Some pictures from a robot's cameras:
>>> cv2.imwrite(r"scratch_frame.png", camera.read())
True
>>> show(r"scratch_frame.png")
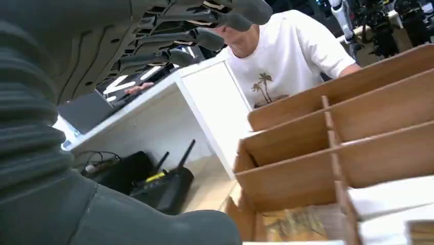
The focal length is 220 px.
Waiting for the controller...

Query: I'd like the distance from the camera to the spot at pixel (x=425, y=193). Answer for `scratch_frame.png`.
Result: Approximately 14.3 centimeters.
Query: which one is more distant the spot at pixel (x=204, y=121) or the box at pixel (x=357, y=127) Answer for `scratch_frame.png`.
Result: The spot at pixel (x=204, y=121).
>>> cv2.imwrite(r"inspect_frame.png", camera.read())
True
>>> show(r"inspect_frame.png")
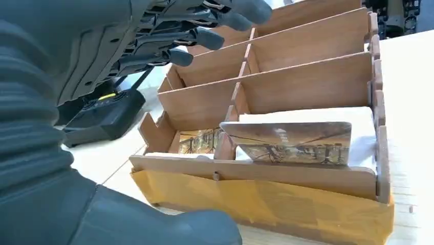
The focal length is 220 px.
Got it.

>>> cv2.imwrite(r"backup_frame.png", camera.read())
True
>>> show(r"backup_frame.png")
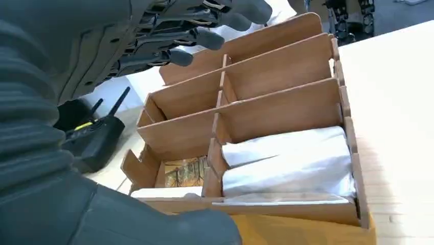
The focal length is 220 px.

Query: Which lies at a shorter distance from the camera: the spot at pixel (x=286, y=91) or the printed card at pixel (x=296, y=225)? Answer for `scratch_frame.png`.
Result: The printed card at pixel (x=296, y=225).
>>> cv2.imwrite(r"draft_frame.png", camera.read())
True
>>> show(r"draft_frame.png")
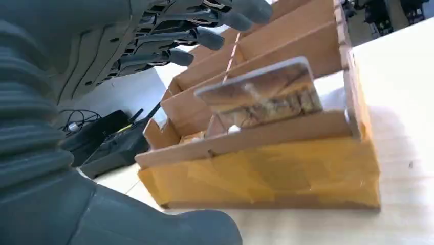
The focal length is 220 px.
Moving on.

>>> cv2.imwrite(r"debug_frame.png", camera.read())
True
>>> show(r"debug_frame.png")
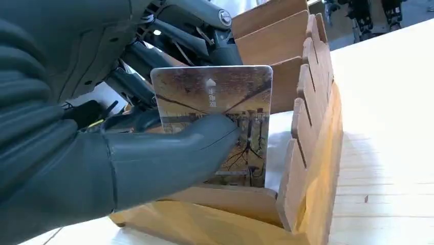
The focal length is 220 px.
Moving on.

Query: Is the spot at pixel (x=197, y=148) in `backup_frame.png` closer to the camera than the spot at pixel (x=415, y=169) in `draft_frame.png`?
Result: No.
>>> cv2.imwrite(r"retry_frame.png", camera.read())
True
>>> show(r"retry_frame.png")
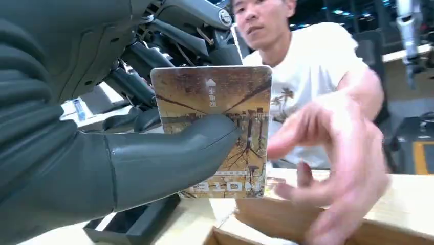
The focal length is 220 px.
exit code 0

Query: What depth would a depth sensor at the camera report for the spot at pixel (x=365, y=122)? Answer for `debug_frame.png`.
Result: Approximately 22.0 centimeters.
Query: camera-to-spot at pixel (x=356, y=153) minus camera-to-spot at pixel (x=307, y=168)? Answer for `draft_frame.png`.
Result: Approximately -2.0 centimeters.
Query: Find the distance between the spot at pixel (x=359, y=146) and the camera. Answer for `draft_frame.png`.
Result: Approximately 11.4 centimeters.
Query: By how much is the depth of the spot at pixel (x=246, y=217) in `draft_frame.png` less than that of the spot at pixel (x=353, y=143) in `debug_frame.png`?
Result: 2.7 centimeters.
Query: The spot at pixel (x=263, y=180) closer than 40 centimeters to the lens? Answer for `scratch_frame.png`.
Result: Yes.
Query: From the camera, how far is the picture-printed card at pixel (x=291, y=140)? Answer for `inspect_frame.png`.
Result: Approximately 10.2 centimeters.
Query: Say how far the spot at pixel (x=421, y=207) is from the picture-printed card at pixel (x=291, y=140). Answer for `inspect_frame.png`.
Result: Approximately 12.8 centimeters.
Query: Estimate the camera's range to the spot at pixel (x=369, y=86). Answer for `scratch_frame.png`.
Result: Approximately 21.1 centimeters.
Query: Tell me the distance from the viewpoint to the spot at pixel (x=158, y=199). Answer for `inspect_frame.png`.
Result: Approximately 22.5 centimeters.
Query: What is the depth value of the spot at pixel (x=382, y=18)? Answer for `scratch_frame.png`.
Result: Approximately 170.0 centimeters.
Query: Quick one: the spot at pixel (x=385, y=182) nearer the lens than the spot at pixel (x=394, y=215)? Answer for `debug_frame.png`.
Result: No.
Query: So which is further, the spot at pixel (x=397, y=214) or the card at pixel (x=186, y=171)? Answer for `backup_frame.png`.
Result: The card at pixel (x=186, y=171).
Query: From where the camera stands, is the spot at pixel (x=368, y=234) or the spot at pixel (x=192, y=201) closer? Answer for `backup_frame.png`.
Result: The spot at pixel (x=368, y=234).
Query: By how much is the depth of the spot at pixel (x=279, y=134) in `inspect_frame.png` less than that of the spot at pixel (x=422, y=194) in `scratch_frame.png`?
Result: 4.4 centimeters.
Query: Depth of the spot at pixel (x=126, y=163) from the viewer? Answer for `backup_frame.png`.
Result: Approximately 22.3 centimeters.
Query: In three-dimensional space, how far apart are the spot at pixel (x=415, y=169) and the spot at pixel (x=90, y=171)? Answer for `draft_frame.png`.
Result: Approximately 56.0 centimeters.
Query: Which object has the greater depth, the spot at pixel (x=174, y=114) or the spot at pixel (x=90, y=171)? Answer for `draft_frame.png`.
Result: The spot at pixel (x=90, y=171).
